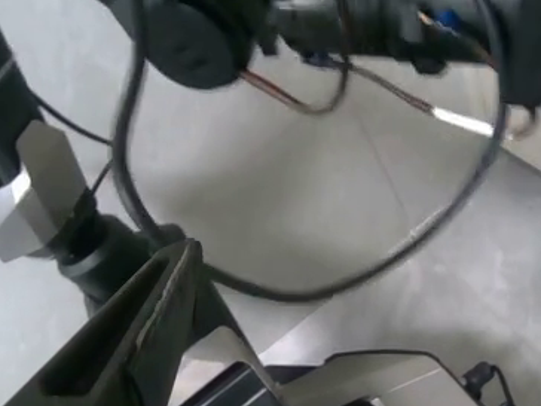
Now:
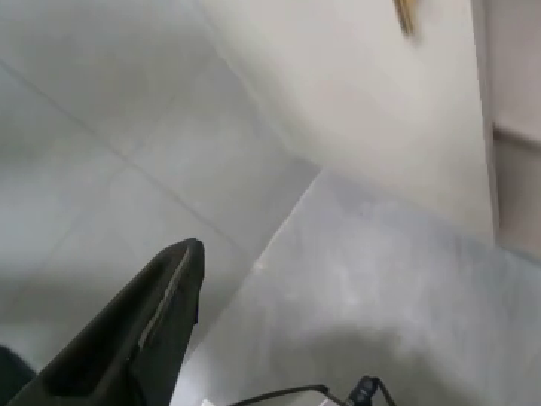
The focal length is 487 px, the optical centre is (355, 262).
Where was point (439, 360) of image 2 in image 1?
out of view
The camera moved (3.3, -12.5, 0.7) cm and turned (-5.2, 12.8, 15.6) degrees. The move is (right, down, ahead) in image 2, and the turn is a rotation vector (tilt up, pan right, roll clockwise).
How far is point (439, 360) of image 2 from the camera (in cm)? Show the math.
In image 1: out of view, so can't triangulate
Depth ≈ 83.5 cm
